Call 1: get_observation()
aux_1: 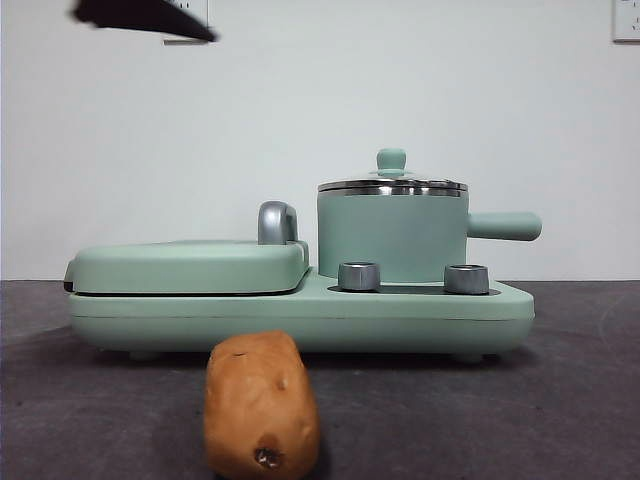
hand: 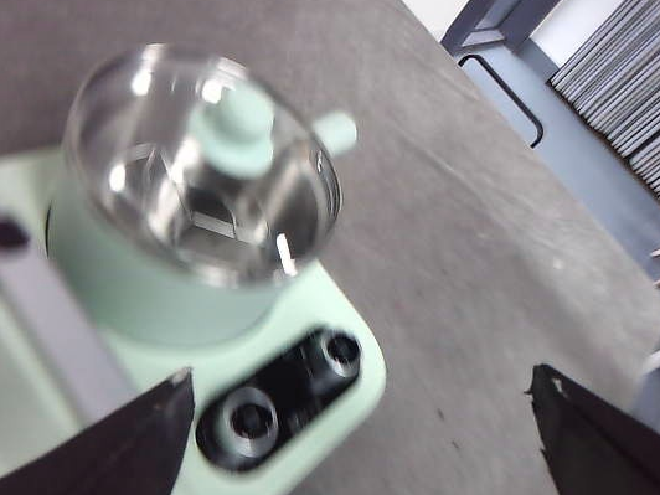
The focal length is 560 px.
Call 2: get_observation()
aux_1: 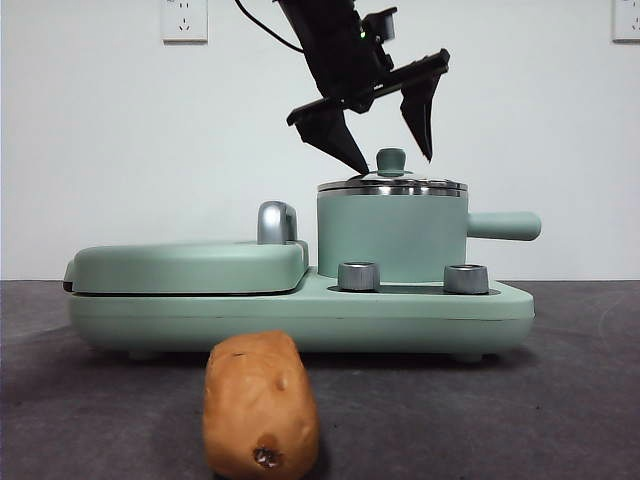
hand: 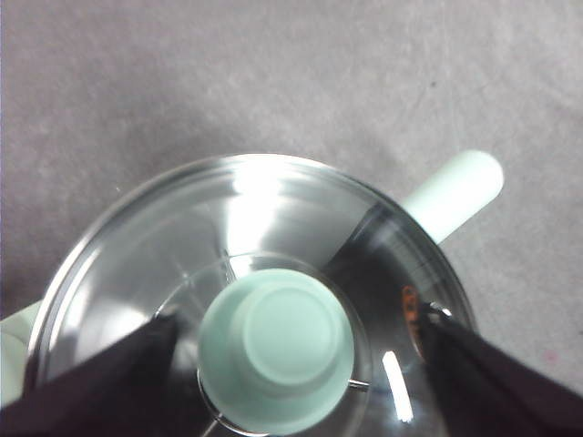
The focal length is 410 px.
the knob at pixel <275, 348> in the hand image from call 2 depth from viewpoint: 10.7 centimetres
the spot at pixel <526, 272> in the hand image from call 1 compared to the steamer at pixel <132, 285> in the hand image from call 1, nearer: the steamer at pixel <132, 285> in the hand image from call 1
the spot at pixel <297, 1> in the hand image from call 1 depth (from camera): 76.5 centimetres
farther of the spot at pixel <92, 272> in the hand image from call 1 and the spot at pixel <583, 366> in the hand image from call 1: the spot at pixel <583, 366> in the hand image from call 1
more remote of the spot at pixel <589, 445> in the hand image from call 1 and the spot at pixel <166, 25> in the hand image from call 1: the spot at pixel <166, 25> in the hand image from call 1
